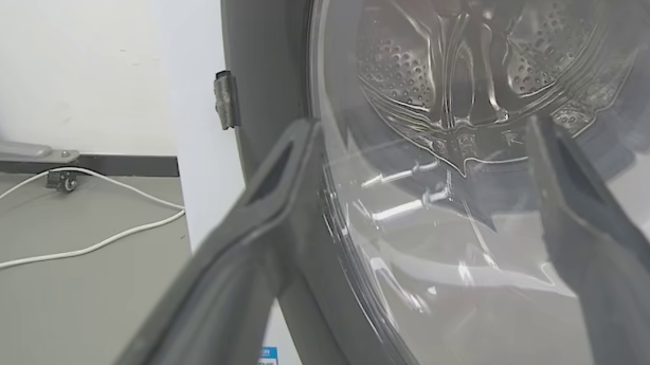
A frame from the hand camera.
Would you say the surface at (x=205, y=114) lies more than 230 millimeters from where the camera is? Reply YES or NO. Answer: YES
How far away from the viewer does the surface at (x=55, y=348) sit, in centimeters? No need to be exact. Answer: approximately 87 centimeters
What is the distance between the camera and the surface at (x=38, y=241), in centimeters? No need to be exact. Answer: approximately 109 centimeters
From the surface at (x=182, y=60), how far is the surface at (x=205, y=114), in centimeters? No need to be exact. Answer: approximately 5 centimeters
